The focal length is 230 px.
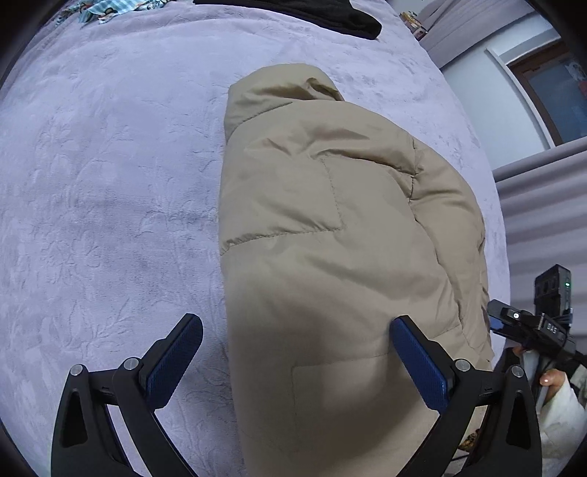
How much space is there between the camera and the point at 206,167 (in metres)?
0.191

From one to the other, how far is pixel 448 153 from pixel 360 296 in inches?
19.52

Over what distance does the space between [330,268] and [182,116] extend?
8.88 inches

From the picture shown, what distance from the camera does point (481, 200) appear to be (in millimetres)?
432

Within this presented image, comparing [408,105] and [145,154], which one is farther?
[408,105]

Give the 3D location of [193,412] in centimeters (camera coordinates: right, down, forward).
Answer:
(-8.2, 13.1, 13.7)

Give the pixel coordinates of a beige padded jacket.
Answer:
[330,238]

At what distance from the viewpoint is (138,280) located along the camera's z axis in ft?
0.476

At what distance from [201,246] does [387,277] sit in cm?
13.9

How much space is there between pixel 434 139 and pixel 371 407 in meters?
0.509

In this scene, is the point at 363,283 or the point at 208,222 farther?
the point at 208,222

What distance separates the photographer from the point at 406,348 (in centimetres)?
8.9

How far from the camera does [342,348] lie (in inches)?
4.11

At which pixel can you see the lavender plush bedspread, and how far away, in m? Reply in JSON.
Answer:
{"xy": [110, 184], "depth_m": 0.153}

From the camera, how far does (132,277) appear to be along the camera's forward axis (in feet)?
0.472

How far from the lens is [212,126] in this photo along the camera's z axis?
0.204 m

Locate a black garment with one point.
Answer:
[330, 14]

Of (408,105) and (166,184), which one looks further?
(408,105)

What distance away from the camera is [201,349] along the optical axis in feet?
0.513

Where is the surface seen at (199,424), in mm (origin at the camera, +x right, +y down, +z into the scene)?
(-80, 145, 137)
